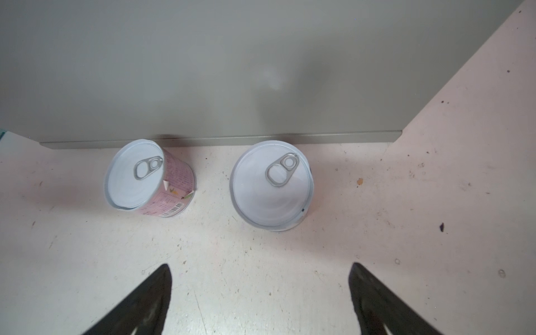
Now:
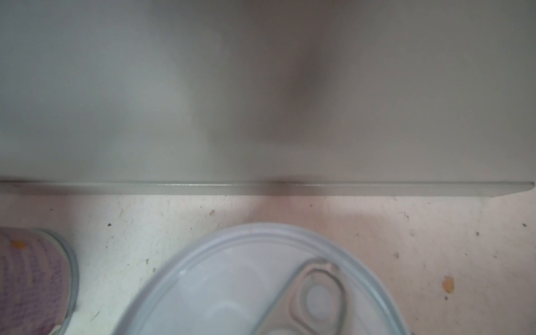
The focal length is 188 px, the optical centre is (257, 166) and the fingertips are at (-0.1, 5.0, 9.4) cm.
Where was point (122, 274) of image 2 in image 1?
[213, 177]
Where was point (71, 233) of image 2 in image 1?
[190, 162]
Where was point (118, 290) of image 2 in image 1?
[212, 182]
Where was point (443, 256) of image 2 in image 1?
[360, 169]
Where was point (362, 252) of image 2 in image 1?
[320, 168]
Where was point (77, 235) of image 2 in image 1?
[193, 163]
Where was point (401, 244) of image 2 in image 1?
[340, 164]
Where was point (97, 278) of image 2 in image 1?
[203, 178]
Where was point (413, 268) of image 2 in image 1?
[343, 175]
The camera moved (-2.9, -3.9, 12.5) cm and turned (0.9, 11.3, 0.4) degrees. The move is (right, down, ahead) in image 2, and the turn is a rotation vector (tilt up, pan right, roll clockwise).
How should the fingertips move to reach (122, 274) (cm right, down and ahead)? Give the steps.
In image 1: (213, 177)
Lens distortion: small
With the camera's turn undone = (213, 177) rotated by (-0.9, -11.3, -0.4) degrees = (171, 181)
Parallax in y = 181 − 274 = -93 px
Pixels from centre = 181 − 166 = 15 px
Depth = (focal length × move down − pixels from centre × move ahead) / parallax = (188 × (-3.9) − 15 × 12.5) / (-93) = (-733.2 − 187.5) / (-93) = -920.7 / (-93) = 9.9 cm
Right of the camera ≈ -7.1 cm
Down from the camera ≈ 5.3 cm
From the fingertips = (right, down, depth) − fingertips = (-7.1, 5.3, 9.9) − (-0.1, 5.0, 9.4) = (-7.0, 0.3, 0.5) cm
Between the fingers? no
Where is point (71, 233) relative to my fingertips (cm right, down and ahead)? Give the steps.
In image 1: (190, 162)
Lens distortion: small
With the camera's turn undone = (190, 162) rotated by (-0.9, -11.3, -0.4) degrees = (144, 165)
Parallax in x = 144 − 71 = 73 px
Pixels from centre = 144 − 257 = -113 px
Depth = (focal length × move right − pixels from centre × move ahead) / parallax = (188 × (-2.9) − (-113) × 12.5) / 73 = (-545.2 − (-1412.5)) / 73 = 867.3 / 73 = 11.9 cm
Right of the camera ≈ -11.8 cm
Down from the camera ≈ 4.0 cm
From the fingertips = (right, down, depth) − fingertips = (-11.8, 4.0, 11.9) − (-0.1, 5.0, 9.4) = (-11.7, -1.0, 2.5) cm
Between the fingers? no
